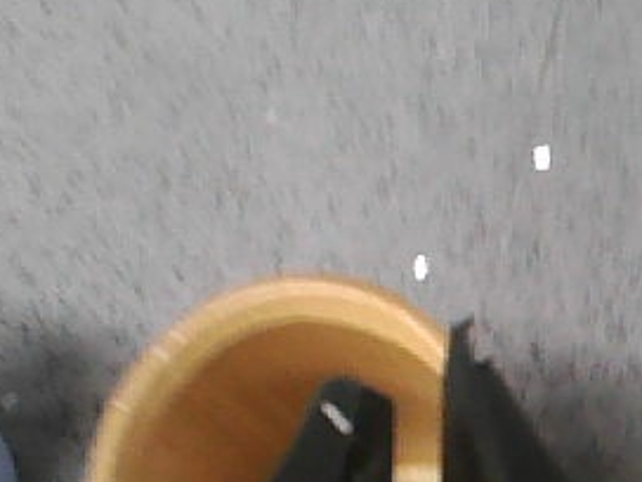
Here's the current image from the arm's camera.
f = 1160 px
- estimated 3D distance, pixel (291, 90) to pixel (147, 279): 8.6 centimeters
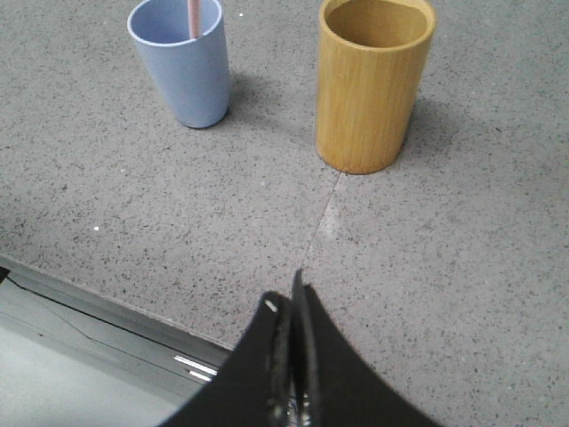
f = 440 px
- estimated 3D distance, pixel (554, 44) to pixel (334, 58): 32.3 centimeters
